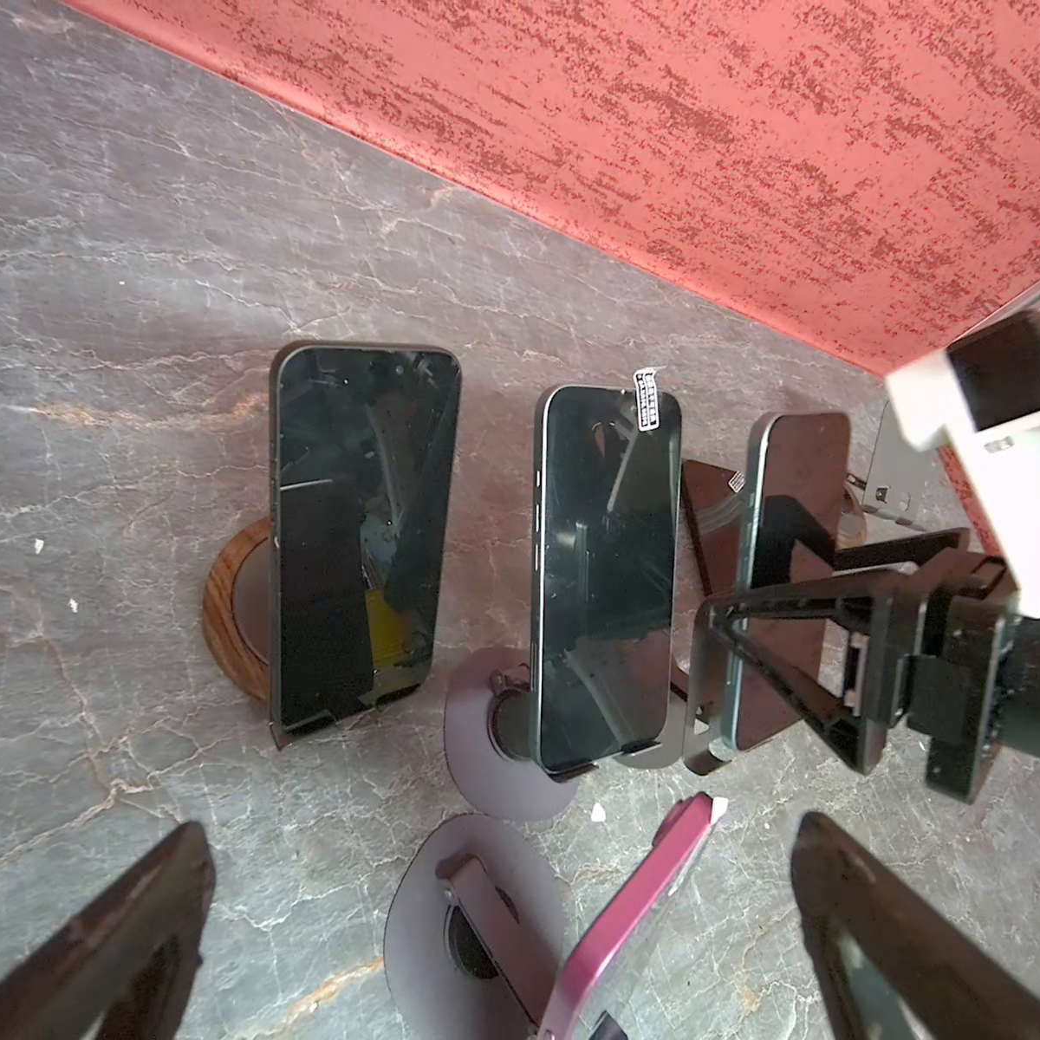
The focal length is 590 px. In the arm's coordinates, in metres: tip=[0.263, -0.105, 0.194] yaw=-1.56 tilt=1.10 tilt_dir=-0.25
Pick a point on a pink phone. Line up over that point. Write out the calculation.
Pink phone: pixel (581, 977)
Where the gripper would land: (285, 895)
Gap right in the picture ≈ 0.047 m
Gap up in the picture ≈ -0.020 m
Picture right, in the arm's axes = (cos(yaw), sin(yaw)) = (cos(-1.56), sin(-1.56)) = (0.011, -1.000)
Picture up, in the arm's axes = (-sin(yaw), cos(yaw)) = (1.000, 0.011)
Move = gap right · picture right + gap up · picture up = 0.047 · (0.011, -1.000) + (-0.020) · (1.000, 0.011) = (-0.019, -0.047) m
Target = tip + move = (0.263, -0.105) + (-0.019, -0.047) = (0.244, -0.152) m
Length of the move = √((-0.019)² + (-0.047)²) = 0.051 m
Lined up to begin with (within 0.02 m)? 0.051 ≥ 0.02, so no
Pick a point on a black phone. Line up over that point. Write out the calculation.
Black phone: pixel (361, 402)
Where the gripper would land: (285, 895)
Gap right in the picture ≈ -0.021 m (measured in the arm's xy plane; from this camera angle, the point appears right of the landing spot)
Gap up in the picture ≈ 0.133 m
Picture right, in the arm's axes = (cos(yaw), sin(yaw)) = (cos(-1.56), sin(-1.56)) = (0.011, -1.000)
Picture up, in the arm's axes = (-sin(yaw), cos(yaw)) = (1.000, 0.011)
Move = gap right · picture right + gap up · picture up = -0.021 · (0.011, -1.000) + 0.133 · (1.000, 0.011) = (0.133, 0.022) m
Target = tip + move = (0.263, -0.105) + (0.133, 0.022) = (0.396, -0.083) m
Length of the move = √(0.133² + 0.022²) = 0.135 m
Lined up to begin with (within 0.02 m)? 0.135 ≥ 0.02, so no
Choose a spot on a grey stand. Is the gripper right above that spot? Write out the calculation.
Grey stand: pixel (471, 944)
Where the gripper would land: (285, 895)
Gap right in the picture ≈ 0.082 m
Gap up in the picture ≈ -0.017 m
Picture right, in the arm's axes = (cos(yaw), sin(yaw)) = (cos(-1.56), sin(-1.56)) = (0.011, -1.000)
Picture up, in the arm's axes = (-sin(yaw), cos(yaw)) = (1.000, 0.011)
Move = gap right · picture right + gap up · picture up = 0.082 · (0.011, -1.000) + (-0.017) · (1.000, 0.011) = (-0.016, -0.082) m
Target = tip + move = (0.263, -0.105) + (-0.016, -0.082) = (0.247, -0.187) m
Length of the move = √((-0.016)² + (-0.082)²) = 0.084 m
Lined up (within 0.02 m)? 0.084 ≥ 0.02, so no
